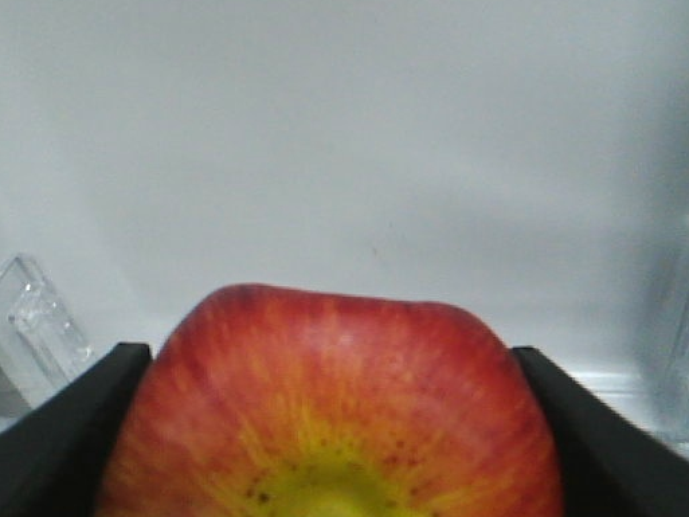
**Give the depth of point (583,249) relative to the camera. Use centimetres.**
23.8 centimetres

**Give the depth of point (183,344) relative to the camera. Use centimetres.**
9.1 centimetres

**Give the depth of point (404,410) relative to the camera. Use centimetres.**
8.5 centimetres

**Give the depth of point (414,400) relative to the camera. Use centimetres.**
8.5 centimetres

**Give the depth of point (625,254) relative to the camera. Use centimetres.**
23.8 centimetres

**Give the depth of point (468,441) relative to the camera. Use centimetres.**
8.5 centimetres

